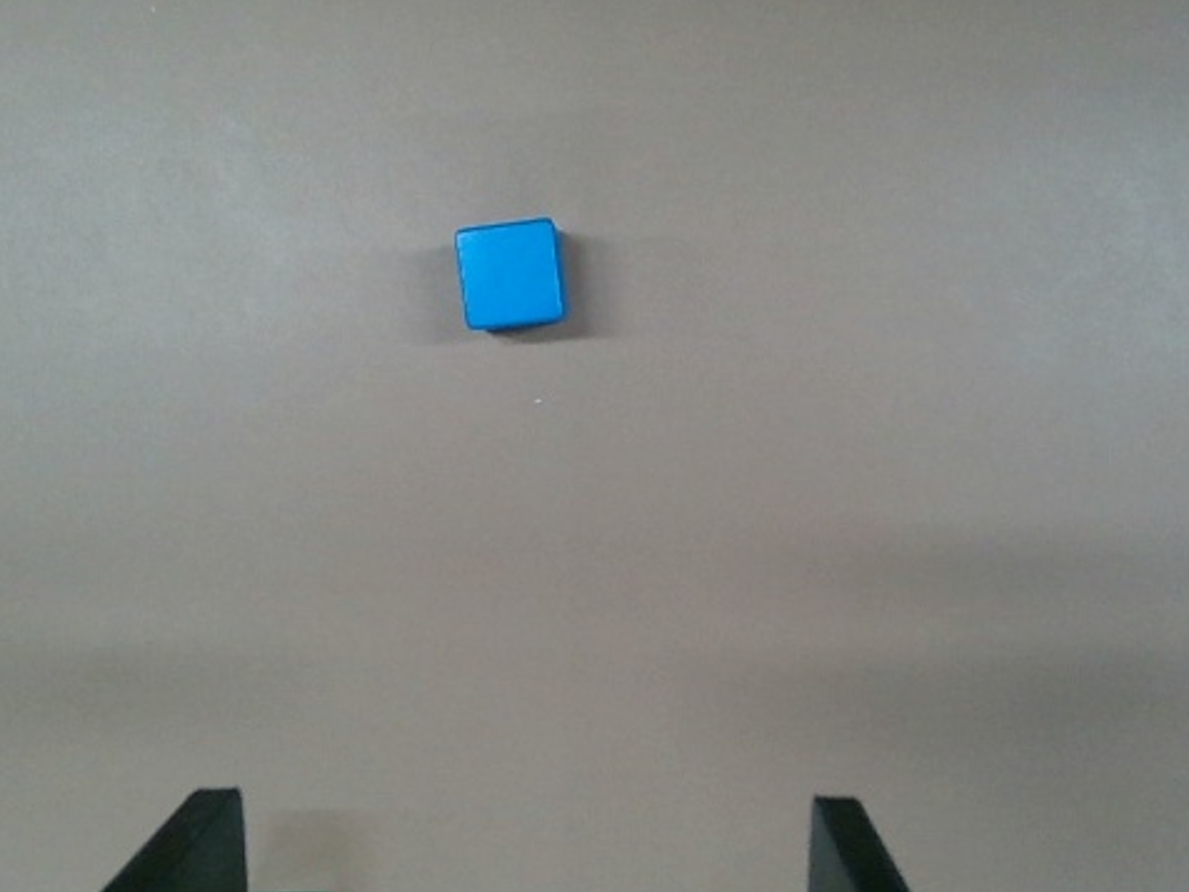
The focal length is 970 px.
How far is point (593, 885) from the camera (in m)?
0.58
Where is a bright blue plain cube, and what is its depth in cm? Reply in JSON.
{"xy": [508, 263], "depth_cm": 47.7}
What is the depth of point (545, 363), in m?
0.53
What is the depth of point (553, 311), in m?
0.48
